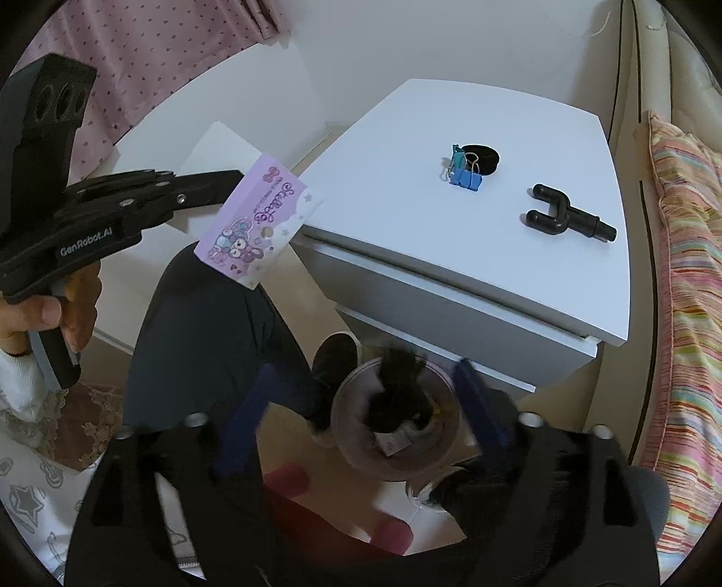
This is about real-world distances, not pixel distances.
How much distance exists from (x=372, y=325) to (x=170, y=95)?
1.034 m

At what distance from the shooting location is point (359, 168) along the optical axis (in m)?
0.274

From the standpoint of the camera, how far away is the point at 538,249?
179 mm

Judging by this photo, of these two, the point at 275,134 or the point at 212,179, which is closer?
the point at 212,179

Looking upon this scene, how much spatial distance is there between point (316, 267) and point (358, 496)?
529 millimetres

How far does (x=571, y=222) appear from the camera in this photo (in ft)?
0.563

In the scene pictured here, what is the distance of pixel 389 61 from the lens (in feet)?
2.615

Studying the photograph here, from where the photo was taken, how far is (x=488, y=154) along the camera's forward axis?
0.221 meters

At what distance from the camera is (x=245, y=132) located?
37.18 inches

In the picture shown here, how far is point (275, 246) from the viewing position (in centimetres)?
14.0

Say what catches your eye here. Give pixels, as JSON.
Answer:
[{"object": "round bin", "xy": [357, 445]}]

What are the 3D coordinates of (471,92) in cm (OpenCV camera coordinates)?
(17.2, -31.3, 32.5)

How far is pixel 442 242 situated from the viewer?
20.3 cm

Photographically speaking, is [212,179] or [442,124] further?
[442,124]

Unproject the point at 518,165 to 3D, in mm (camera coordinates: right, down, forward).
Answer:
(158, -128, 226)

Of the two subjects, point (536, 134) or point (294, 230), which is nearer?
point (294, 230)

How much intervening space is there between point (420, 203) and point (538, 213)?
0.102m

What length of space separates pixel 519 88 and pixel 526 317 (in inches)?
36.54
